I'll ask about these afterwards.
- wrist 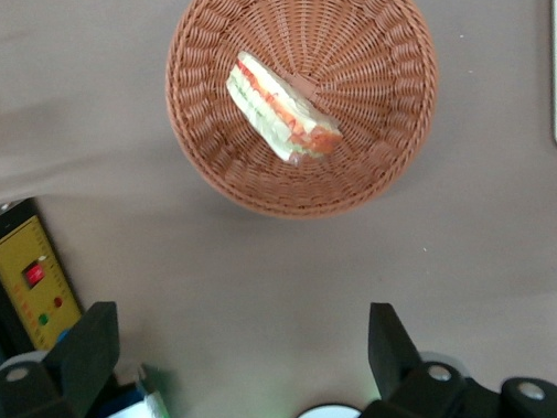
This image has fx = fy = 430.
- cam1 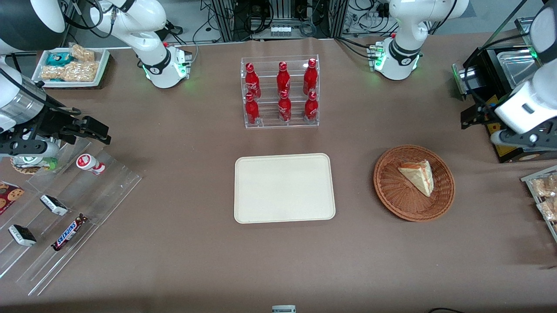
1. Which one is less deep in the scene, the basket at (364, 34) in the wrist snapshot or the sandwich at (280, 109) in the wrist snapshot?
sandwich
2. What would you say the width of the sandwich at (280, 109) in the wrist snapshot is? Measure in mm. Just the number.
56
